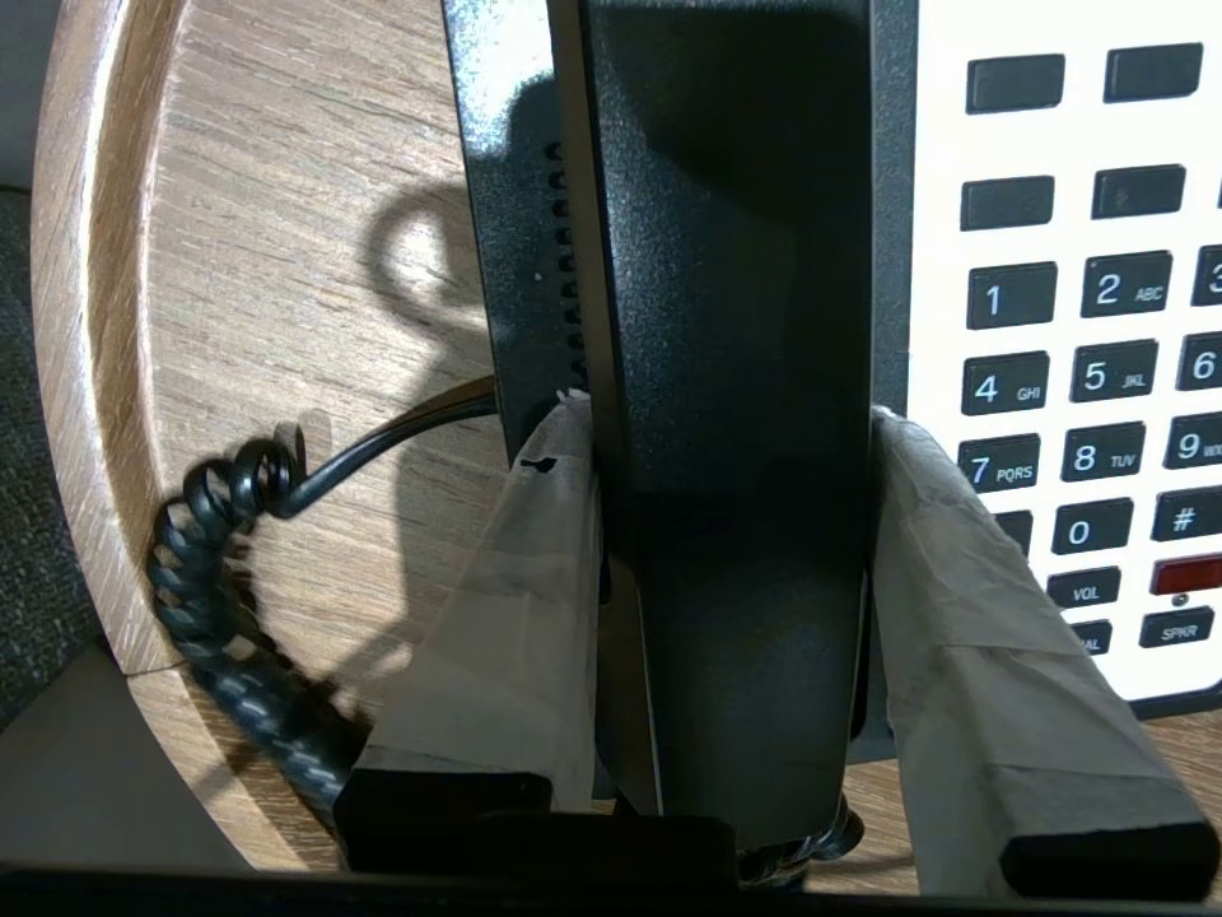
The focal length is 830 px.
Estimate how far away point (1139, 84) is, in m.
0.133
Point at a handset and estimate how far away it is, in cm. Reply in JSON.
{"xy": [731, 383], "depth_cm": 12.2}
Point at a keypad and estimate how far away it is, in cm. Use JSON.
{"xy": [1111, 371], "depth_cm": 15.2}
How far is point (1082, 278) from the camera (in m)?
0.145
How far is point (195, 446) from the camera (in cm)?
17.9
